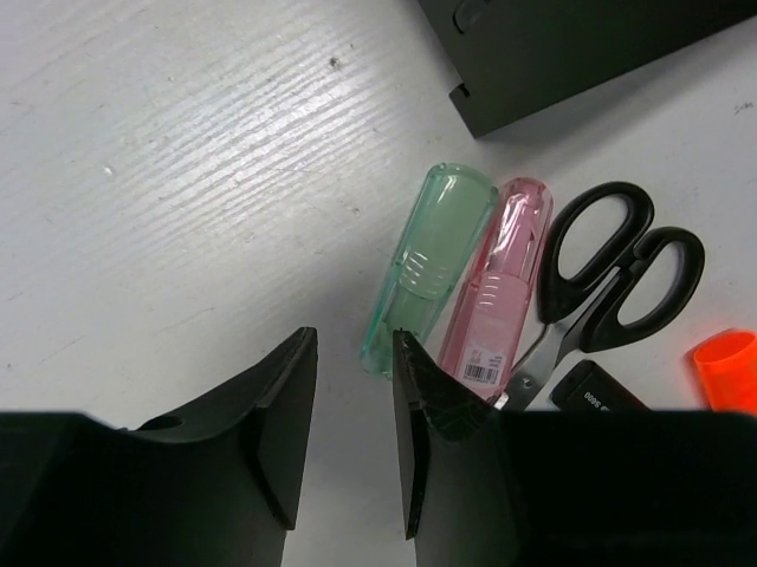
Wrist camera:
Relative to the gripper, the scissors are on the right.
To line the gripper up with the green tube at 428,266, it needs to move 2.7cm right.
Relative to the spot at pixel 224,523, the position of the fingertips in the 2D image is higher.
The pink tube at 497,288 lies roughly 6.1cm from the fingertips.
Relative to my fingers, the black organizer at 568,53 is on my right.
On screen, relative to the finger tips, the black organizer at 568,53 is higher.
